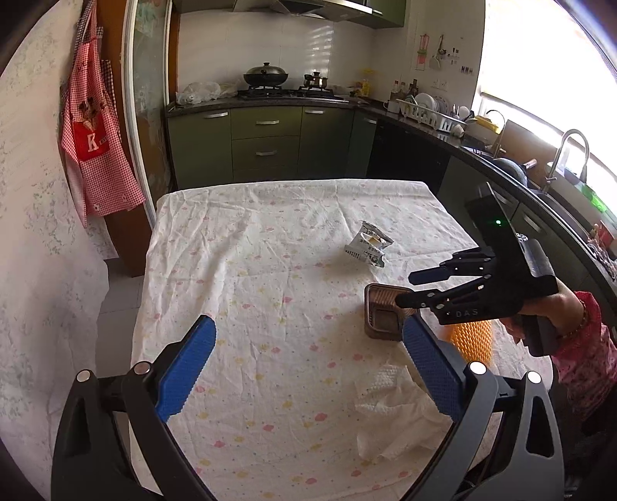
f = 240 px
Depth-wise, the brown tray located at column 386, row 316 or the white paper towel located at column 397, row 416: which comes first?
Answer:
The white paper towel
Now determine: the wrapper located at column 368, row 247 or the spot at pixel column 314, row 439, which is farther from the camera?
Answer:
The wrapper located at column 368, row 247
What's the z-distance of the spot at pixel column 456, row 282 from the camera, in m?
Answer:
0.326 m
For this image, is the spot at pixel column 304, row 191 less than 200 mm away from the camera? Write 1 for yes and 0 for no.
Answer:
0
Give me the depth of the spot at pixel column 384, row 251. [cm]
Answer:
36.5 cm
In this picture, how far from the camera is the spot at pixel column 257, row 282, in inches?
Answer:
11.7 in
